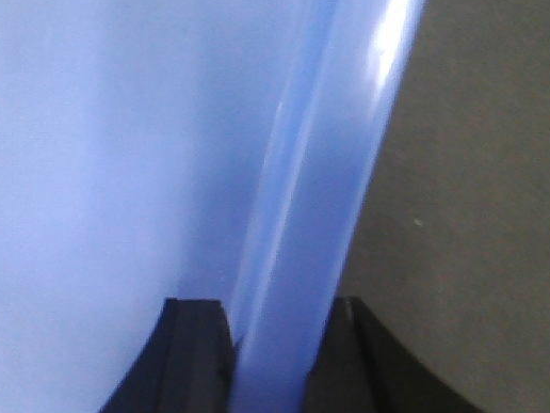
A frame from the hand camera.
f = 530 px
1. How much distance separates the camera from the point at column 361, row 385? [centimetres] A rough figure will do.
9 centimetres.
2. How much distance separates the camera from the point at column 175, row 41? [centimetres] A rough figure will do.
15 centimetres.
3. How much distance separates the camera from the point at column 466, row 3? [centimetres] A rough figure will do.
39 centimetres.
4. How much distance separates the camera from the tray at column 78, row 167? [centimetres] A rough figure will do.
15 centimetres.
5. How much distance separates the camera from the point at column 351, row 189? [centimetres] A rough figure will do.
10 centimetres.
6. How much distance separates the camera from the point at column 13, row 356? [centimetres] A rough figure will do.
17 centimetres.
